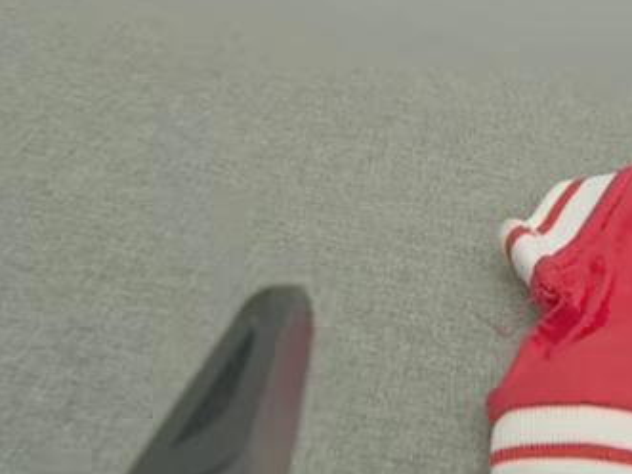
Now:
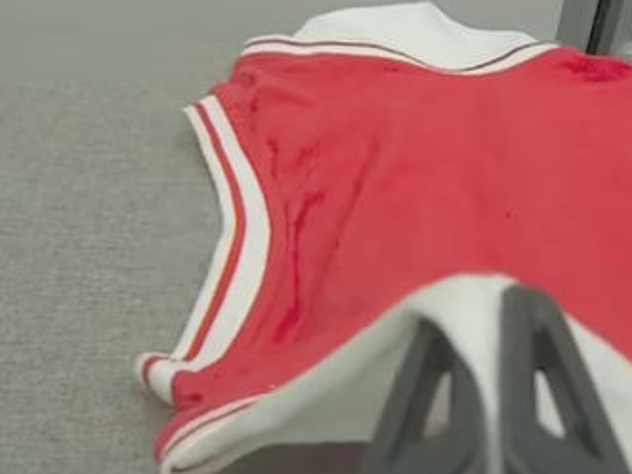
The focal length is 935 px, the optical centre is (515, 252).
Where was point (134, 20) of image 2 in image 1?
[341, 29]
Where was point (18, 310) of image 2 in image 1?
[210, 246]
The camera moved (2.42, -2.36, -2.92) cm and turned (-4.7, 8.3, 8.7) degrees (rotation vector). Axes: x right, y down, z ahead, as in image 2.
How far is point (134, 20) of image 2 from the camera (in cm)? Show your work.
Match in image 1: (341, 29)
Lens distortion: small
With the camera's turn undone = (341, 29) rotated by (4.7, -8.3, -8.7) degrees = (150, -23)
Disparity in y = -23 - 20 = -43 px
Pixels from centre = -23 - 252 = -275 px
Depth = (focal length × move down - pixels from centre × move ahead) / disparity = (935 × (-2.36) - (-275) × (-2.92)) / (-43) = (-2206.6 - 803) / (-43) = -3009.6 / (-43) = 70.0 cm
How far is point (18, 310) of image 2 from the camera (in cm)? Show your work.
Match in image 1: (210, 246)
Lens distortion: small
With the camera's turn undone = (210, 246) rotated by (4.7, -8.3, -8.7) degrees = (48, 226)
Disparity in y = 226 - 310 = -84 px
Pixels from centre = 226 - 252 = -26 px
Depth = (focal length × move down - pixels from centre × move ahead) / disparity = (935 × (-2.36) - (-26) × (-2.92)) / (-84) = (-2206.6 - 75.92) / (-84) = -2282.52 / (-84) = 27.2 cm
